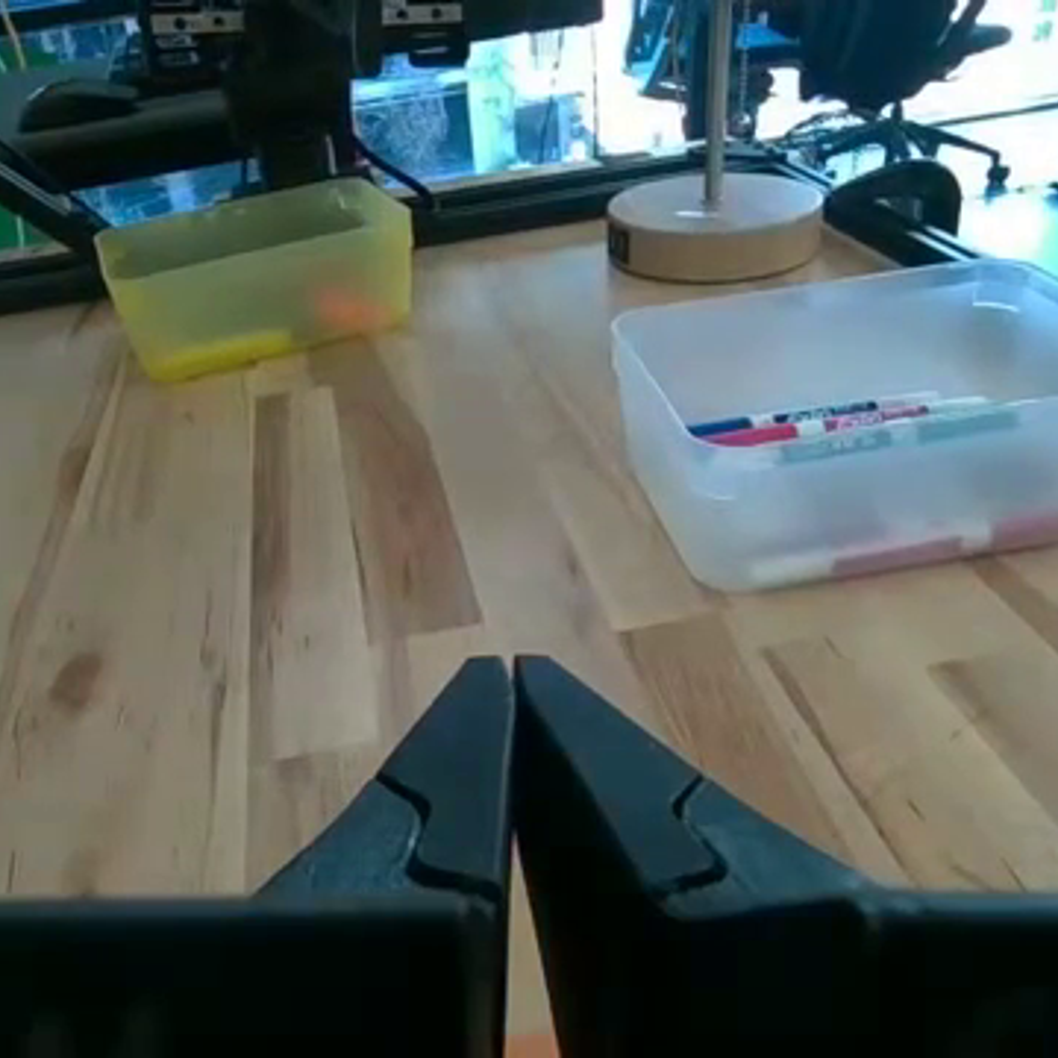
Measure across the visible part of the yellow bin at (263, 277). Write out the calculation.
Real size ~ 17.5 cm
Edges: (120, 310), (410, 245)
Size in pixels = sqrt((410 - 120)**2 + (310 - 245)**2) = 297 px
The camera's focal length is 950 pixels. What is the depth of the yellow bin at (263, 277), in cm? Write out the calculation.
Distance = focal length * real size / size in pixels = 950 * 17.5 / 297 = 56.0 cm
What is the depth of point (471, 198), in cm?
76.6
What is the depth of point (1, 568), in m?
0.42
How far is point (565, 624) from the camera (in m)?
0.35
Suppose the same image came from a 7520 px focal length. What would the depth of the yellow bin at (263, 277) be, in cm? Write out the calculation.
Distance = focal length * real size / size in pixels = 7520 * 17.5 / 297 = 443.1 cm
